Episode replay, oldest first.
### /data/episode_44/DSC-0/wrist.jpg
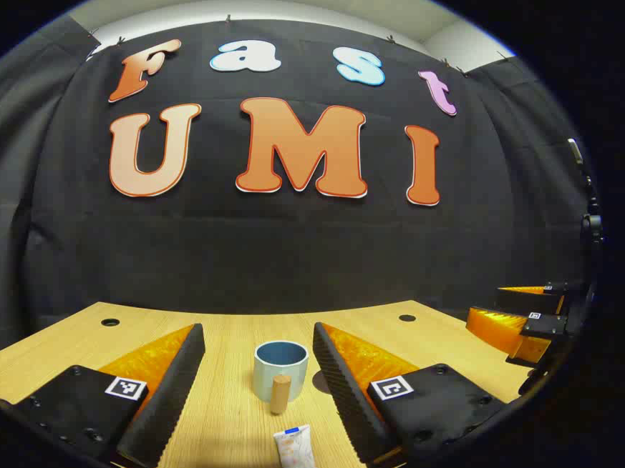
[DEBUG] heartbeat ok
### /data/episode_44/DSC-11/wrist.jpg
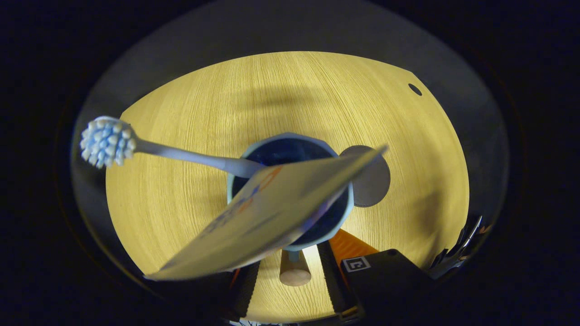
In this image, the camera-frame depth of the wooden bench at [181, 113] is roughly 233 mm.
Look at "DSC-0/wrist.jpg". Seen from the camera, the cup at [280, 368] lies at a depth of 236 mm.
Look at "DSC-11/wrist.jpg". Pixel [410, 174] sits 219 mm from the camera.
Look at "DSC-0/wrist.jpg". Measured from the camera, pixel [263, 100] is 573 mm away.
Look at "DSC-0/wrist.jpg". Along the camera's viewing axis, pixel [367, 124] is 675 mm out.
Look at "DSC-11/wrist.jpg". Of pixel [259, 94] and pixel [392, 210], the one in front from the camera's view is pixel [392, 210].
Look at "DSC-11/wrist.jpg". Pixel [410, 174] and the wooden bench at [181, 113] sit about 505 mm from each other.
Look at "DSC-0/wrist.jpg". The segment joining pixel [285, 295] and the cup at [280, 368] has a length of 394 mm.
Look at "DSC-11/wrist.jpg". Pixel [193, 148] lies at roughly 218 mm from the camera.
